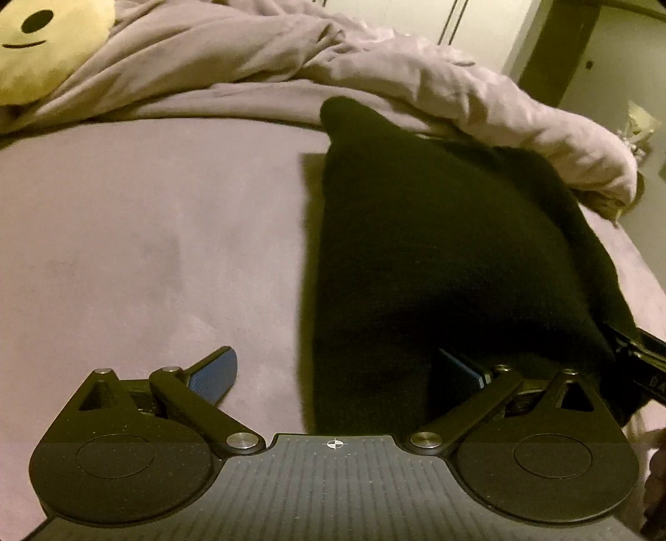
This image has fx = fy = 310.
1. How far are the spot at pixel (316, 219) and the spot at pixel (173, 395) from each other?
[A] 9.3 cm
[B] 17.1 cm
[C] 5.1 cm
[B] 17.1 cm
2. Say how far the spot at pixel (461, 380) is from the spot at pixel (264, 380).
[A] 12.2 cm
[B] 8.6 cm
[B] 8.6 cm
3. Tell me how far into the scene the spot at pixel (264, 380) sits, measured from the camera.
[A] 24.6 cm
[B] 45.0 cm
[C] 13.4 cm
[C] 13.4 cm
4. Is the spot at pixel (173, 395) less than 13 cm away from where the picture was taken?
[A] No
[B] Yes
[B] Yes
